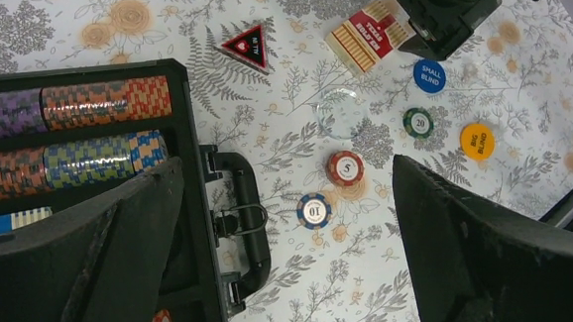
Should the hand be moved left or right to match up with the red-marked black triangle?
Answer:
left
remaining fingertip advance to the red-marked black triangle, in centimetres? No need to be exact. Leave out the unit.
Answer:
27
